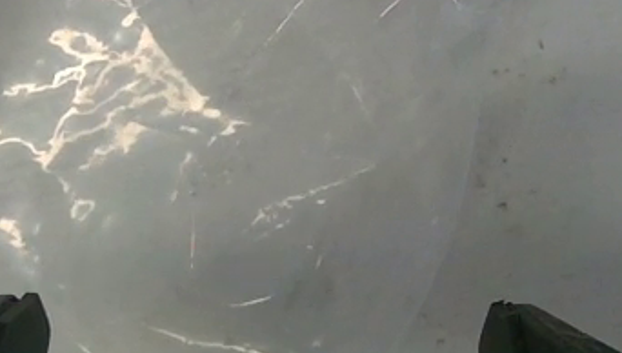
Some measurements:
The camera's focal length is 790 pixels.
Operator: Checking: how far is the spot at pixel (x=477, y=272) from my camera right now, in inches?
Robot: approx. 8.0in
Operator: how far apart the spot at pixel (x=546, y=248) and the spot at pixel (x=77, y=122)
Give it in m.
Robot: approx. 0.124m
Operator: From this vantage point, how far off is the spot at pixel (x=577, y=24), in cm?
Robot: approx. 19.7cm
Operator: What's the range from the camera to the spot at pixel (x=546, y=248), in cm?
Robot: approx. 20.1cm
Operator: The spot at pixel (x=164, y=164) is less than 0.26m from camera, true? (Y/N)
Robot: Y
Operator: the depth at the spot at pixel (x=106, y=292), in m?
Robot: approx. 0.206m
